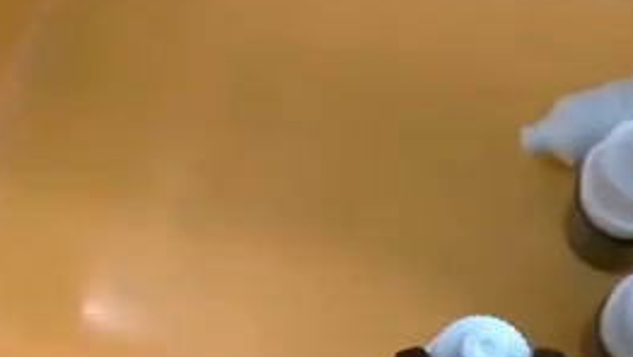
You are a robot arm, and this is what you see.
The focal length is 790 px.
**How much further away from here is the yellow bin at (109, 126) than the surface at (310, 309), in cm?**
2.7 cm.

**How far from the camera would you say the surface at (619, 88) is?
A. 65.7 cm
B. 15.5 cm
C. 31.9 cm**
B

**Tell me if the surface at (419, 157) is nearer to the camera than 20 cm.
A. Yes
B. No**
A

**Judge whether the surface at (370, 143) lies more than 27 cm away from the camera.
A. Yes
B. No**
B

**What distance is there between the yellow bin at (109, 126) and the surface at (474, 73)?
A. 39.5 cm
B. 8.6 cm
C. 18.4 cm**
B

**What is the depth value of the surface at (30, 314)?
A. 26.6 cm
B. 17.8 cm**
B

